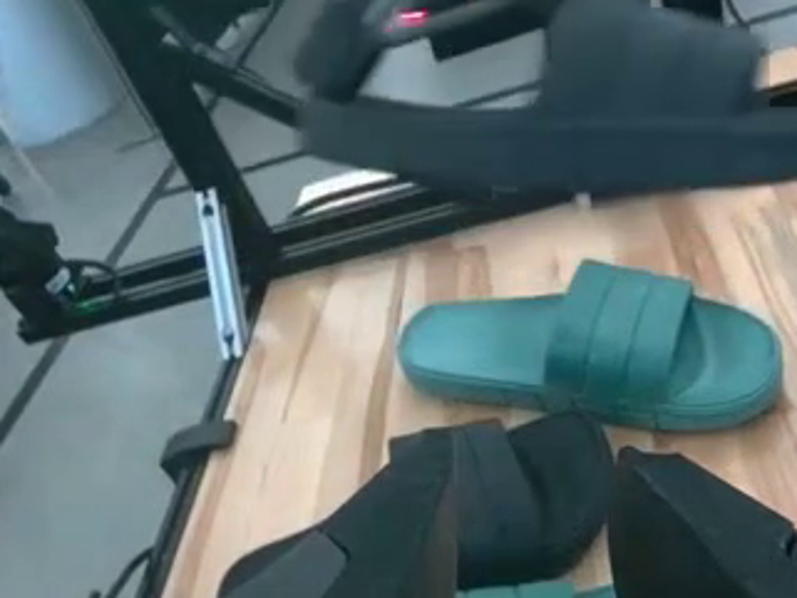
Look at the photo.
Are my jaws positioned on the left of the wide strap located at [626, 303]?
Answer: yep
Does the straight-line distance between the gripper's fingertips and the black slide located at [532, 467] exceed 10 inches?
Answer: yep
To head to the wide strap located at [626, 303], should the black slide located at [532, 467] move down or up in the image?
Answer: up
